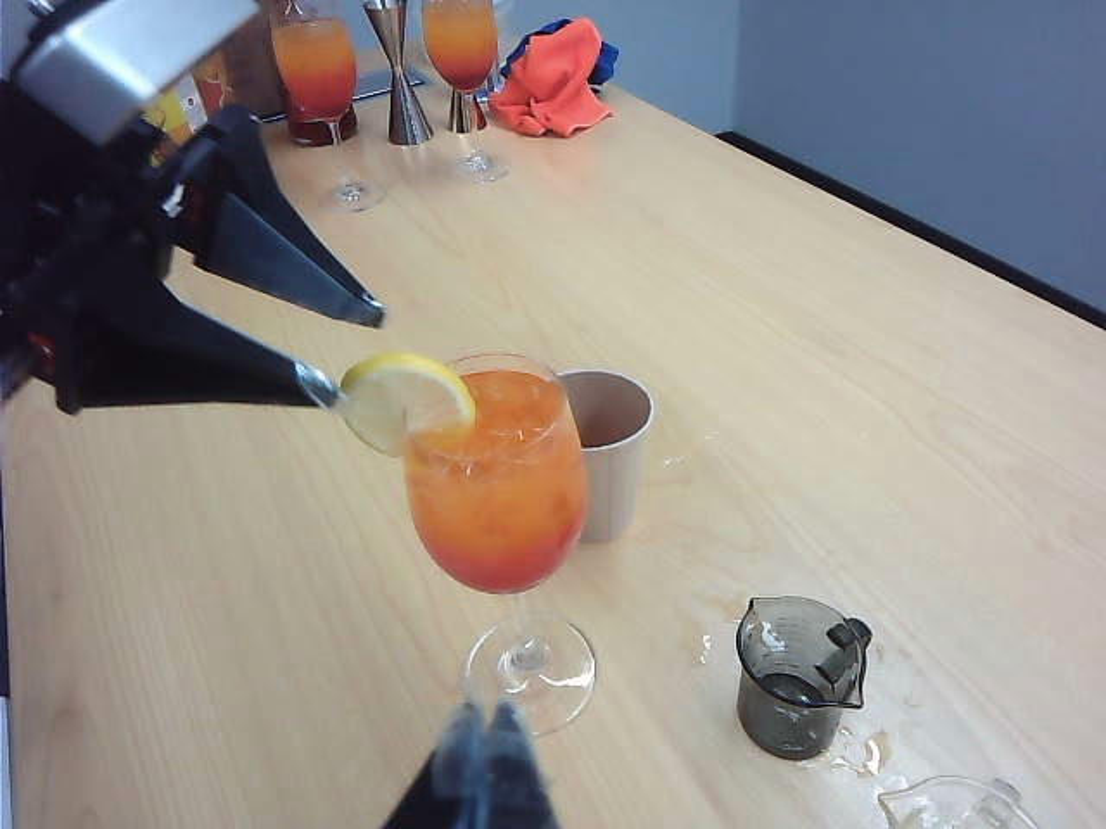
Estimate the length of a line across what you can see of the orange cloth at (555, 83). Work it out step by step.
Real size ≈ 14.4 cm
Endpoints: (491, 110), (592, 69)
Apparent size = √((592 − 491)² + (110 − 69)²) = 109 px
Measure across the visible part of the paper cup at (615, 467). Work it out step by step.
Real size ≈ 10.3 cm
Endpoints: (603, 371), (624, 528)
Apparent size = √((624 − 603)² + (528 − 371)²) = 158 px
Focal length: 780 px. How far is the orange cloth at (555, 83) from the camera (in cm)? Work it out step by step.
Distance from the camera = focal length × real size / apparent size = 780 × 14.4 / 109 = 103.0 cm
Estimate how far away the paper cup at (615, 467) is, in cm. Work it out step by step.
Distance from the camera = focal length × real size / apparent size = 780 × 10.3 / 158 = 50.8 cm
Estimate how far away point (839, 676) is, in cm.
39.8
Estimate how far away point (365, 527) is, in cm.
52.9
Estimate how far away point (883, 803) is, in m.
0.379
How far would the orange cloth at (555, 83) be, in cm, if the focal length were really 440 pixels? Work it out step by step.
Distance from the camera = focal length × real size / apparent size = 440 × 14.4 / 109 = 58.1 cm
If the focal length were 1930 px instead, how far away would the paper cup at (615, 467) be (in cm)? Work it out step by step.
Distance from the camera = focal length × real size / apparent size = 1930 × 10.3 / 158 = 125.8 cm
